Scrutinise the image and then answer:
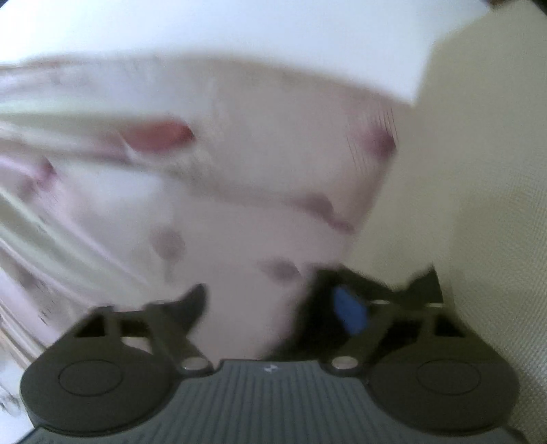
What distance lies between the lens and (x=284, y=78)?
1.022 feet

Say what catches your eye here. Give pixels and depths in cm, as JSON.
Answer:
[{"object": "pale wall", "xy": [478, 136], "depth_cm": 17.1}]

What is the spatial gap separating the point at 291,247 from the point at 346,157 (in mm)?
150

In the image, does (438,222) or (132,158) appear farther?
(132,158)

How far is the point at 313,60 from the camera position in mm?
301

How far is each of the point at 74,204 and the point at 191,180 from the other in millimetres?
251

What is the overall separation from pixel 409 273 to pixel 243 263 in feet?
0.768

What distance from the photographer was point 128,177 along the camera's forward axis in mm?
346

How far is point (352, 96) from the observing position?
0.320 metres

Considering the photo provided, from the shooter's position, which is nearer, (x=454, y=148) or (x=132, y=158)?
(x=454, y=148)

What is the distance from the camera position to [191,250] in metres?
0.376

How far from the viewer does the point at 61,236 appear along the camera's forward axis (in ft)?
1.254

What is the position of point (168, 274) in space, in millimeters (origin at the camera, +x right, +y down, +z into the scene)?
(-170, 72, 391)

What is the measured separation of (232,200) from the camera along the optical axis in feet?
1.141

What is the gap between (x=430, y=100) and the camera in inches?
10.41

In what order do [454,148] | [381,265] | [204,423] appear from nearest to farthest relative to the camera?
[204,423] < [454,148] < [381,265]

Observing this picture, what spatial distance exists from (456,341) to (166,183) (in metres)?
0.368

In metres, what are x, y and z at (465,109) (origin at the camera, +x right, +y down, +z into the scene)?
(0.208, -0.131, 0.194)
